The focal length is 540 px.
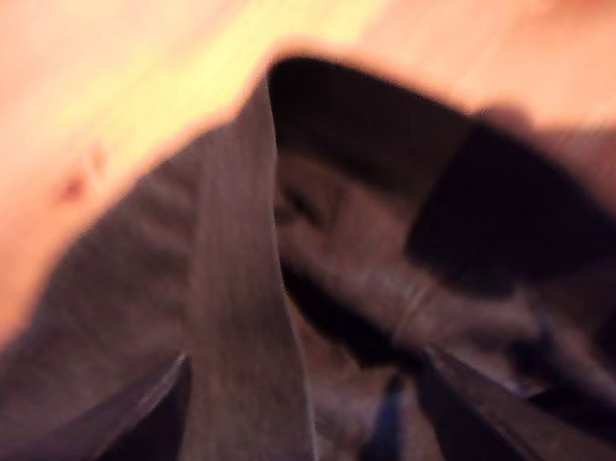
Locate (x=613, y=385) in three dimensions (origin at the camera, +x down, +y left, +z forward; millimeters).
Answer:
(50, -97, 174)

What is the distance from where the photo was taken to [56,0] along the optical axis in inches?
10.14

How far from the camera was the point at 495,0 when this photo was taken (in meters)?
0.24

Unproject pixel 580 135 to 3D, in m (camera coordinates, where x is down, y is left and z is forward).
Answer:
(-0.036, -0.104, 0.212)

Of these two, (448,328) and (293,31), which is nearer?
(448,328)

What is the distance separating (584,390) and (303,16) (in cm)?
18.6

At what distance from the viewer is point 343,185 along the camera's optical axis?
0.654ft

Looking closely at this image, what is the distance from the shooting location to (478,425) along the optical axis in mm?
101

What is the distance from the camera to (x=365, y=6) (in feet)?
0.80

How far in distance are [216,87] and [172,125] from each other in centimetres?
2.5

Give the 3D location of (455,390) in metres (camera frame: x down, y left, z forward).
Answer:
(0.033, -0.030, 0.110)

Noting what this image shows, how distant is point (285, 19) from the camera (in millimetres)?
244

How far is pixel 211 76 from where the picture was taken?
0.23 meters

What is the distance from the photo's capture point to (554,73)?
8.82 inches

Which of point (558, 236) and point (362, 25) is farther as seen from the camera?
point (362, 25)

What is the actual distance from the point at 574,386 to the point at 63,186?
202 mm

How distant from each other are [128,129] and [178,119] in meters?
0.02

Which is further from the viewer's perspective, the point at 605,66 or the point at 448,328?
the point at 605,66

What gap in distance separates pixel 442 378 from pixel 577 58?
0.554 feet

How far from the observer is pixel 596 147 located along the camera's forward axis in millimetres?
210
